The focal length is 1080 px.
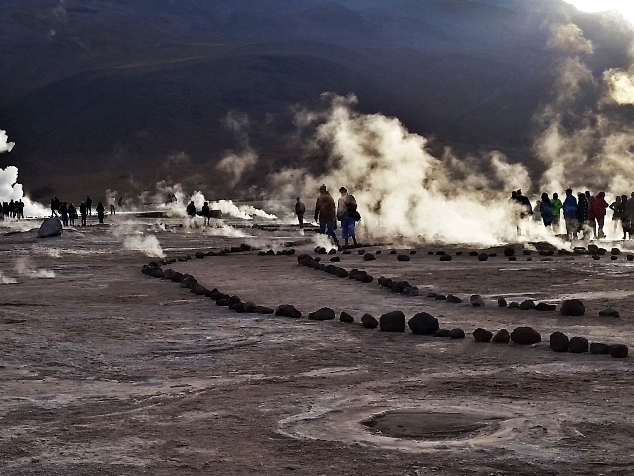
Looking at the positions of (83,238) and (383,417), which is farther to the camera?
(83,238)

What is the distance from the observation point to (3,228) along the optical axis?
52656mm

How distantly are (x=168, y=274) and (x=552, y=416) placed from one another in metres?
13.4

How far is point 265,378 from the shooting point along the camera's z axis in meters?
9.12

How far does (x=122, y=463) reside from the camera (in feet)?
20.7

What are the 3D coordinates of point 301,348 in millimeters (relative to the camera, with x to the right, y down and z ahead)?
(-160, 1088, 10748)

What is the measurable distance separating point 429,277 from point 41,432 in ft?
42.8

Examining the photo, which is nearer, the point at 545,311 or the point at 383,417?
the point at 383,417

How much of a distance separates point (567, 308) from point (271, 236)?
89.7 feet

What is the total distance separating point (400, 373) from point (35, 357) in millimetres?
3644

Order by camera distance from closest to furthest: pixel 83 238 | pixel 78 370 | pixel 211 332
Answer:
pixel 78 370 → pixel 211 332 → pixel 83 238

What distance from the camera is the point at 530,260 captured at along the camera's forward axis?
2324 centimetres

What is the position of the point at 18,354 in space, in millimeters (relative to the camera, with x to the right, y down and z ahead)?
(-2934, 1141, 10636)

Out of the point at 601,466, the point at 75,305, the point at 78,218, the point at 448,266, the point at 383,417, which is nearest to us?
the point at 601,466

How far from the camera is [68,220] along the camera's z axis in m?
56.2

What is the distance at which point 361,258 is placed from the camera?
25143mm

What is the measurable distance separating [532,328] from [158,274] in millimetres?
10824

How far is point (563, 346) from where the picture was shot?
10.2 metres

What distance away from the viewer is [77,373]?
962 cm

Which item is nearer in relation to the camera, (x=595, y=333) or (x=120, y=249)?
(x=595, y=333)

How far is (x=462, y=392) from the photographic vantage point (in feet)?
27.3

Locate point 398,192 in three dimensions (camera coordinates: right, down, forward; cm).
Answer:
(384, -212, 5106)

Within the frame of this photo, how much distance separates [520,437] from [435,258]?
17981 millimetres
